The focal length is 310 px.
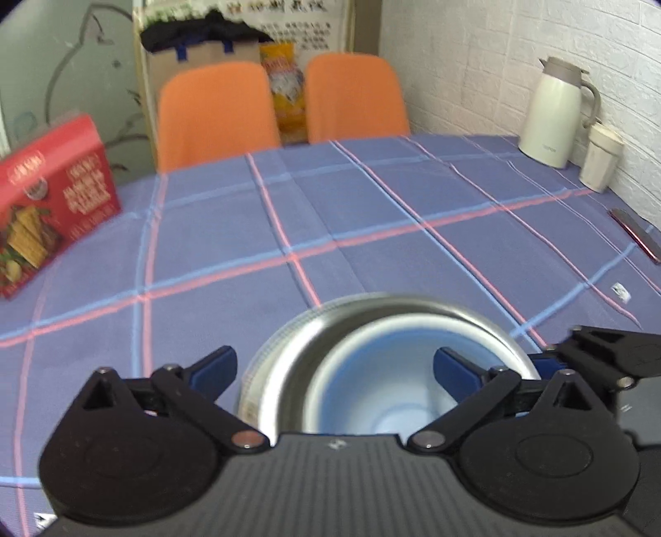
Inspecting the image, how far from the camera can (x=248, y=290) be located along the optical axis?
0.833ft

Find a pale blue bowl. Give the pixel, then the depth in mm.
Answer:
[372, 380], 144 mm

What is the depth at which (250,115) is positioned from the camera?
0.758 meters

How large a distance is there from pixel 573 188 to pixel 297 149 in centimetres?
54.2

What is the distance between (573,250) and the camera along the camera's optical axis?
318mm

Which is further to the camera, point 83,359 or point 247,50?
point 247,50

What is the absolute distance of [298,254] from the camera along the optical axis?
29.1 cm

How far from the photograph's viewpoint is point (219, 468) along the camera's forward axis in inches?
1.96

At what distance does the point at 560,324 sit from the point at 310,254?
25.1 centimetres

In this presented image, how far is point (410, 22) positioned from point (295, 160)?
100.9 centimetres

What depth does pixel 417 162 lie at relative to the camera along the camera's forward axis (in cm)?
46.8

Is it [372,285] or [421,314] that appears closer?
[421,314]

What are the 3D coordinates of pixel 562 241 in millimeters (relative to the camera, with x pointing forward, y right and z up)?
(331, 293, 43)

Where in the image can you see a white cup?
[601,159]

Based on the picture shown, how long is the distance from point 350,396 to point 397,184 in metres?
0.332

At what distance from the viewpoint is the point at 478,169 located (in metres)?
0.473

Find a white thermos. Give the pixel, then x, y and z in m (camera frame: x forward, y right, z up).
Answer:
[554, 112], at (0.471, 0.454, 0.346)

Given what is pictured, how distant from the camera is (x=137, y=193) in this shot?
0.383 meters

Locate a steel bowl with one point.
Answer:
(406, 303)

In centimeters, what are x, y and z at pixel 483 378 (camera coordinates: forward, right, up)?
(9.4, 4.9, -3.6)

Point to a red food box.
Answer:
[54,198]

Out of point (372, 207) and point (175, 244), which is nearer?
point (175, 244)
